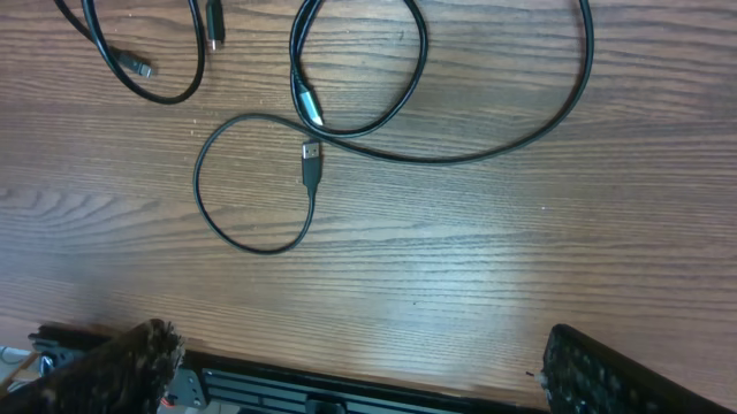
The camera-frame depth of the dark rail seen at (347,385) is forty-one centimetres.
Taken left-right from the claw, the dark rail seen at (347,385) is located two centimetres left.
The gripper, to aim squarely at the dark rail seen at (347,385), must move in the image down.
